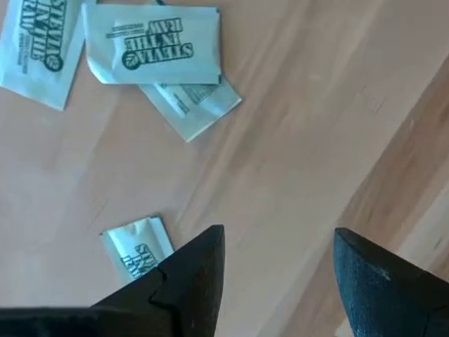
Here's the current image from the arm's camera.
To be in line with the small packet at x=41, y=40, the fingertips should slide 11.1 cm left.
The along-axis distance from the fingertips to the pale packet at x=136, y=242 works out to 6.9 cm.
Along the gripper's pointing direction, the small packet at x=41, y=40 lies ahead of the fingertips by 7.3 cm.
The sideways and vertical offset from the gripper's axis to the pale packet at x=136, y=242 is 7.7 cm left and 3.8 cm down.
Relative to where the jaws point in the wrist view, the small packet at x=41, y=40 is 6.8 cm up.
